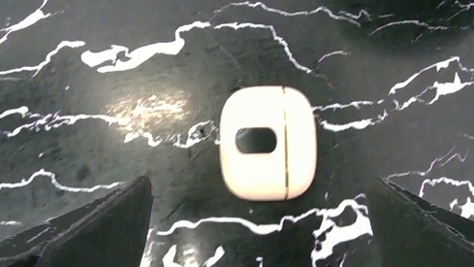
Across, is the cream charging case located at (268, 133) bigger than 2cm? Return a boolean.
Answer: True
